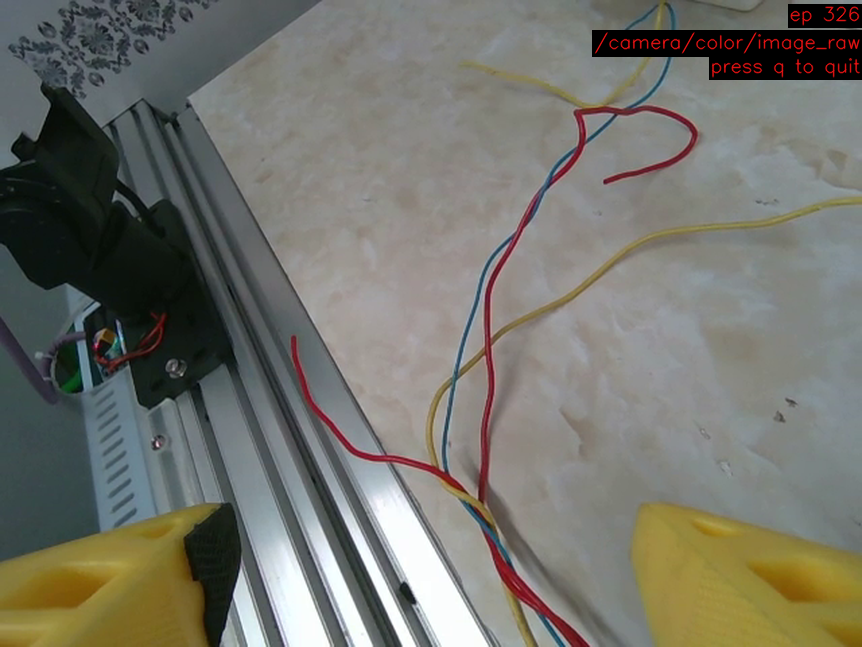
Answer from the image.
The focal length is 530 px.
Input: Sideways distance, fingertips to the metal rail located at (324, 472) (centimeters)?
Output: 5.9 cm left
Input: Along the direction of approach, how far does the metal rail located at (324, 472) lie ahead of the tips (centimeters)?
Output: 15.9 cm
